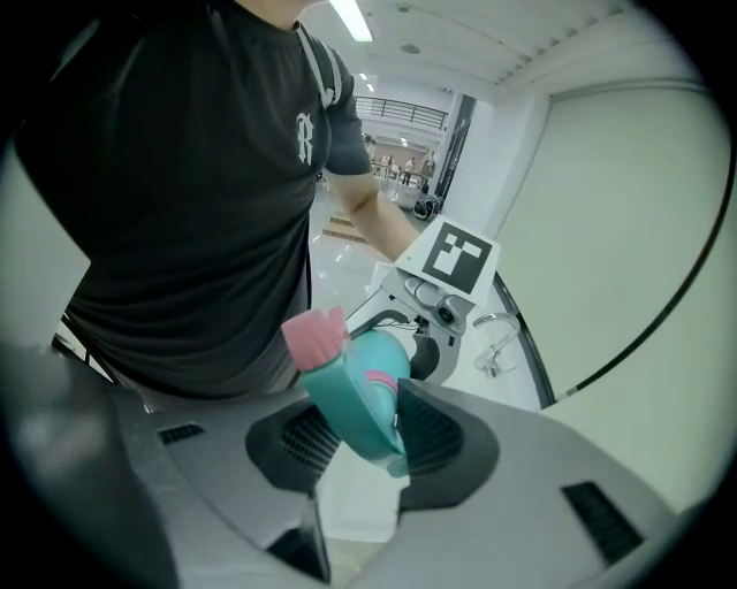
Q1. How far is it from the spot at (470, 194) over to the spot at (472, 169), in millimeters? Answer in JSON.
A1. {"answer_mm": 550}

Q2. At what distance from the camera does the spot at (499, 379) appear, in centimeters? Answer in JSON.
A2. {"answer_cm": 51.2}

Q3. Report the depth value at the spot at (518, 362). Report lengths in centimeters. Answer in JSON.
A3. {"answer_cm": 111.0}

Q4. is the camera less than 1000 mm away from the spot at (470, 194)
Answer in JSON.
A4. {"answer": false}

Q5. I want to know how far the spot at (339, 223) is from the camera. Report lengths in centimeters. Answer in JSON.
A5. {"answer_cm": 302.8}

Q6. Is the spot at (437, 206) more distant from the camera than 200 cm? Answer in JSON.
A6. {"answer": true}

